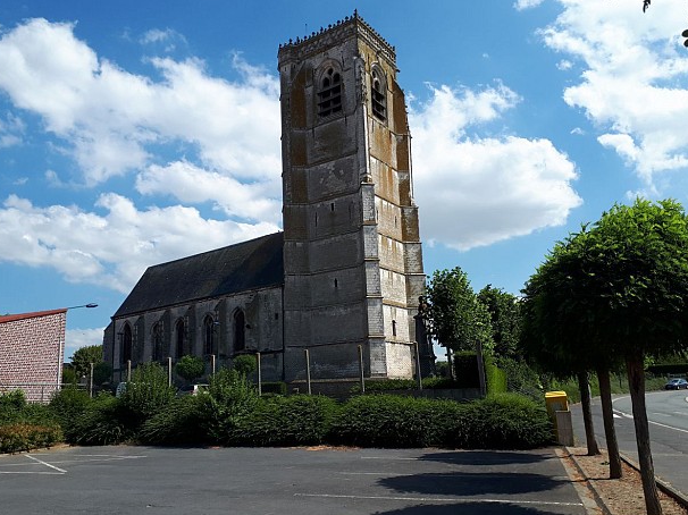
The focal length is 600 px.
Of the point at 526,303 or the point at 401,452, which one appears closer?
the point at 526,303

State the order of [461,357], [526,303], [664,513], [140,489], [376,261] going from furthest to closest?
[376,261], [461,357], [526,303], [140,489], [664,513]

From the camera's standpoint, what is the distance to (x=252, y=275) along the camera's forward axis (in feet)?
152

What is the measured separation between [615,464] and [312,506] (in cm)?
595

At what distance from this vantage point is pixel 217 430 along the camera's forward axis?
20.1 metres

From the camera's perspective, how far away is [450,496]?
9841mm

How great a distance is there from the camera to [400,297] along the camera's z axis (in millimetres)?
40819

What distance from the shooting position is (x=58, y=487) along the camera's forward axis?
11.7 meters

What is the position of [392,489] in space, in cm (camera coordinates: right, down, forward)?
(86, 413, 1061)

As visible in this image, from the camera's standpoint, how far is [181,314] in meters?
50.1

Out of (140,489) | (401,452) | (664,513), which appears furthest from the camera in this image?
(401,452)

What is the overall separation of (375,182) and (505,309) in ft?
45.6

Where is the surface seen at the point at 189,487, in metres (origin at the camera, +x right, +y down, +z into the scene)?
(-2.93, 4.35, 11.28)

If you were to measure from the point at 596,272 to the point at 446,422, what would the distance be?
10496 mm

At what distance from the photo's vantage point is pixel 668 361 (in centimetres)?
1006

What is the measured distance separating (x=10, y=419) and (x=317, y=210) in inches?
992

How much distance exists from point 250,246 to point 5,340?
1133 inches

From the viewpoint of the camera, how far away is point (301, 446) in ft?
62.2

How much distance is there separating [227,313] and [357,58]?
21003 mm

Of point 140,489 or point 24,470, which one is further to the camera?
point 24,470

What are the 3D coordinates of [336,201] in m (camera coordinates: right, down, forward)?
(-0.51, -3.89, 41.48)

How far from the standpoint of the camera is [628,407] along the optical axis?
3436cm

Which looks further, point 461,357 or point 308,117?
point 308,117
